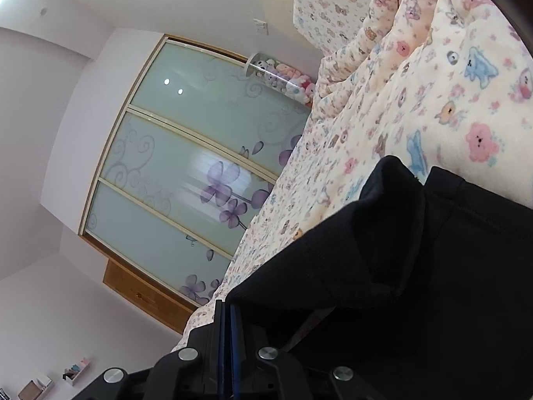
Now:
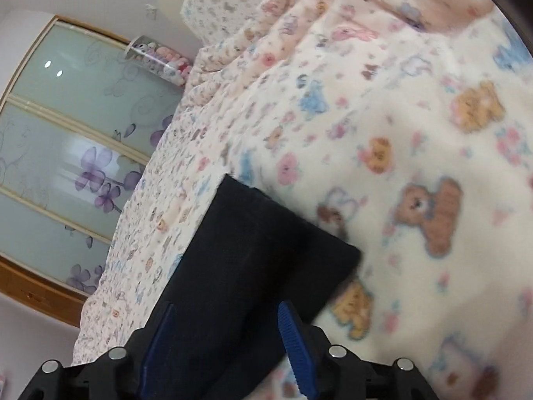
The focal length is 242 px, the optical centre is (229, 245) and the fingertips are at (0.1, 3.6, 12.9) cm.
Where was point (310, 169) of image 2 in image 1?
[511, 136]
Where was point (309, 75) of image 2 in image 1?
[457, 50]
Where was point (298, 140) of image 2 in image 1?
[481, 109]
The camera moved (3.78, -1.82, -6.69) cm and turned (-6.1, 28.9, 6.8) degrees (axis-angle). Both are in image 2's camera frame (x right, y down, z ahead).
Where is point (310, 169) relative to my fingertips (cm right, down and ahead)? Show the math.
In image 1: (511, 136)
Lens distortion: too large to triangulate
Depth by eye ≈ 16.0 cm
Right of the camera ≈ 5.8 cm
Down from the camera ≈ -5.4 cm
From the fingertips = (right, down, depth) - fingertips = (5.8, -5.4, 16.0) - (0.1, 3.6, 12.9) = (5.7, -9.0, 3.1) cm
Between the fingers? no
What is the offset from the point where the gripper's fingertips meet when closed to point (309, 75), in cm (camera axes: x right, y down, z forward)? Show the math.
In image 1: (457, 50)
Lens distortion: too large to triangulate
Depth by eye ≈ 19.3 cm
Right of the camera ≈ 8.3 cm
Down from the camera ≈ -17.5 cm
From the fingertips = (right, down, depth) - fingertips = (8.3, -17.5, 19.3) - (0.1, 3.6, 12.9) = (8.2, -21.1, 6.4) cm
Between the fingers? no
